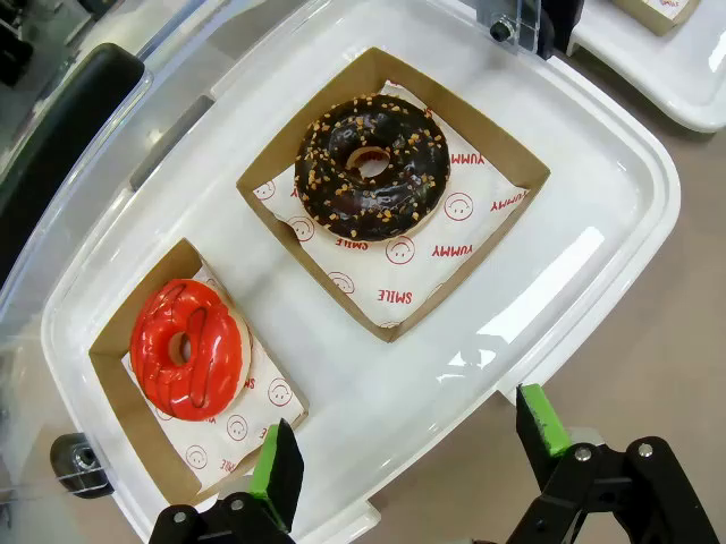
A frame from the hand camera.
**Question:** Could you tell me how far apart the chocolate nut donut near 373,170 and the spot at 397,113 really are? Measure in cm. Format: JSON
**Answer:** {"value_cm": 3.8}

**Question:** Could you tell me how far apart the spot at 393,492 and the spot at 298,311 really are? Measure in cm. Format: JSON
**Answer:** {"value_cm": 12.6}

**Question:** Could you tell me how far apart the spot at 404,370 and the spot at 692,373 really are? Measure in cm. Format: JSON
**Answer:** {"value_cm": 21.9}

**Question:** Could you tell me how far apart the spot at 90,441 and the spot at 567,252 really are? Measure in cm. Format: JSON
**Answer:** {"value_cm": 33.5}

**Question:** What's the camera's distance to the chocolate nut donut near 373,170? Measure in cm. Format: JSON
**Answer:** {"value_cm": 24.8}

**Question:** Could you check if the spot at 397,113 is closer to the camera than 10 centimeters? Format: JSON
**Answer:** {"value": false}

